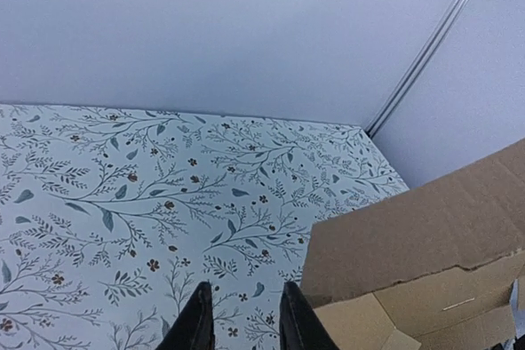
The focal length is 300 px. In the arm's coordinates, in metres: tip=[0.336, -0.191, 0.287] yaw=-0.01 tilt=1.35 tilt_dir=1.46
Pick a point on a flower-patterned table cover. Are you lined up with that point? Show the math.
Flower-patterned table cover: at (102, 210)
Going straight down, the gripper lands: below the image
Gap right in the image ≈ -0.102 m
Gap up in the image ≈ 0.202 m
Image right, in the arm's axes = (cos(yaw), sin(yaw)) = (cos(-0.01), sin(-0.01)) = (1.000, -0.010)
Image up, in the arm's axes = (-sin(yaw), cos(yaw)) = (0.010, 1.000)
Move = gap right × image right + gap up × image up = -0.102 × (1.000, -0.010) + 0.202 × (0.010, 1.000) = (-0.100, 0.203) m
New position = tip + move = (0.336, -0.191) + (-0.100, 0.203) = (0.236, 0.012) m
Length of the move = √((-0.100)² + 0.203²) = 0.226 m
Lined up (within 0.02 m)? 0.226 ≥ 0.02, so no
